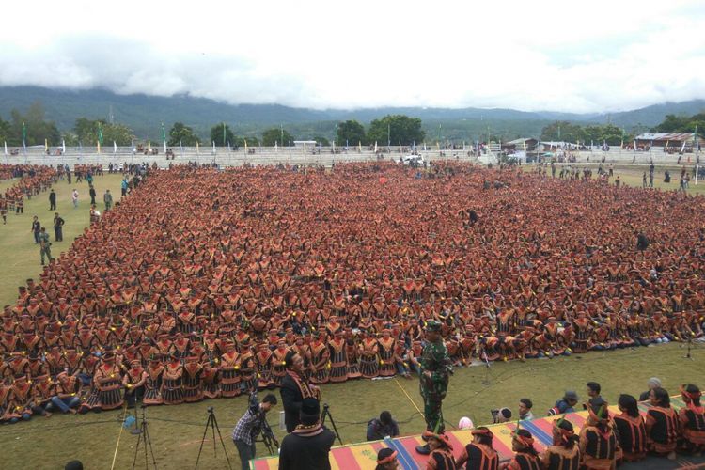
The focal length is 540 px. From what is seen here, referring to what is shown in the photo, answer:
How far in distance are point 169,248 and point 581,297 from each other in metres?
13.7

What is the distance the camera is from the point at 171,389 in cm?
1019

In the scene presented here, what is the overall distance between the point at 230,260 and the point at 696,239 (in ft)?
58.6

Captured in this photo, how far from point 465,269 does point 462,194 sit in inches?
662

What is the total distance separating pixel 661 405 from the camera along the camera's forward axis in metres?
6.77

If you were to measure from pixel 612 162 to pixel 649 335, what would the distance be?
4905 centimetres

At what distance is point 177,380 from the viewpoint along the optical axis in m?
10.2

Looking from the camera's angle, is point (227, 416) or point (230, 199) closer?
point (227, 416)

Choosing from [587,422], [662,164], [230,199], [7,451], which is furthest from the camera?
[662,164]

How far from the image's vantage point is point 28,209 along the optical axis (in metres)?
30.8

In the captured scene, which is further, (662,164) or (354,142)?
(354,142)

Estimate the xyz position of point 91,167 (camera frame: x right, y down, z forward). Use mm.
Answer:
(-21136, -5446, 44031)

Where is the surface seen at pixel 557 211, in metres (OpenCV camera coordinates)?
(10.55, -1.23, 27.92)

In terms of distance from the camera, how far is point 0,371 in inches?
398

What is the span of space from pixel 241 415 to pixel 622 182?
139 ft

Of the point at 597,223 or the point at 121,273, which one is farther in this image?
the point at 597,223

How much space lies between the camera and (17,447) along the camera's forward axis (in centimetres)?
865

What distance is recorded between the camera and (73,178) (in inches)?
1654

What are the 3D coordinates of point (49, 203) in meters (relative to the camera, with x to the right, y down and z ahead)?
(-18.08, -1.88, 32.41)

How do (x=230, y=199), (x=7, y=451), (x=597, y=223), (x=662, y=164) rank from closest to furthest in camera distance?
(x=7, y=451) → (x=597, y=223) → (x=230, y=199) → (x=662, y=164)

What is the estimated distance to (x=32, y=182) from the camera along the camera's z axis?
3538cm

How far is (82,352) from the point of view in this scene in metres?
11.2

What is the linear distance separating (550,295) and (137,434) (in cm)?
1079
